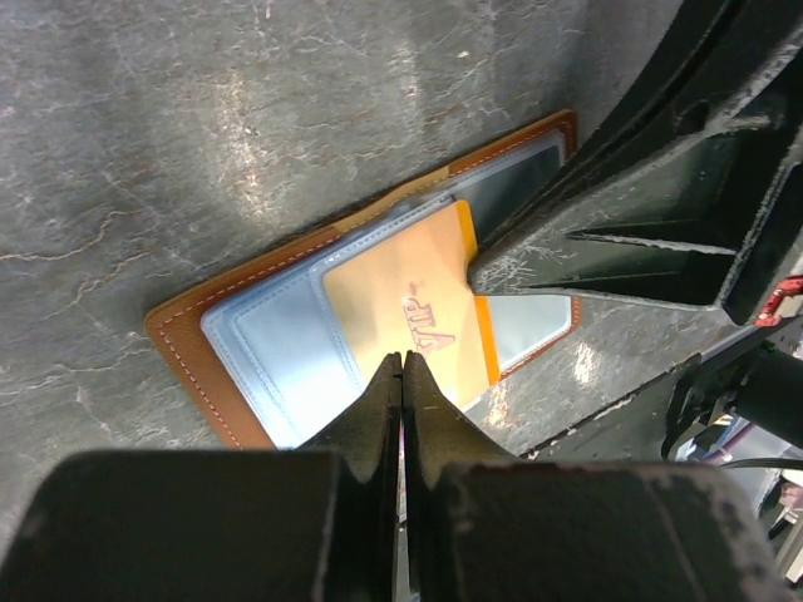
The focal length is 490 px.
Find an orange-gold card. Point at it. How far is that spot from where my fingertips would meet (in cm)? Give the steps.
Where the fingertips would meet: at (402, 367), depth ≈ 14.9 cm
Orange-gold card: at (403, 297), depth ≈ 16.4 cm
Ahead = object depth - fingertip depth = 16.4 - 14.9 = 1.5 cm
Right of the fingertips ≈ 0.0 cm
Down from the fingertips ≈ -2.1 cm
Total distance = √(ahead² + right² + down²) = √(1.5² + 0.0² + (-2.1)²) = 2.6 cm
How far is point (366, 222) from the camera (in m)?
0.15
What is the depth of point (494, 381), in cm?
20.7
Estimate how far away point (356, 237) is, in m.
0.15
